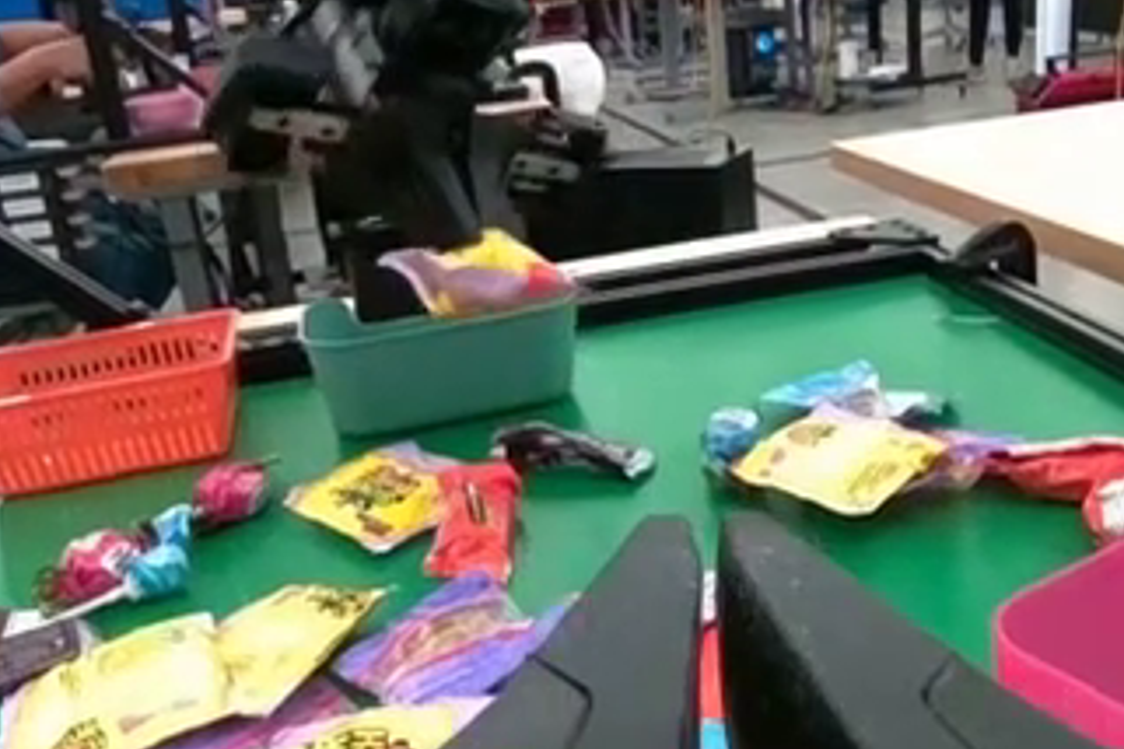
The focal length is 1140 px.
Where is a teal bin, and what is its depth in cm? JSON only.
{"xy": [418, 372], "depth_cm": 64.9}
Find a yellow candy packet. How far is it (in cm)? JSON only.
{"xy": [138, 691], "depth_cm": 40.3}
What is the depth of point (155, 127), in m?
2.359
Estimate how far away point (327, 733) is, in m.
0.332
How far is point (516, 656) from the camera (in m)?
0.395
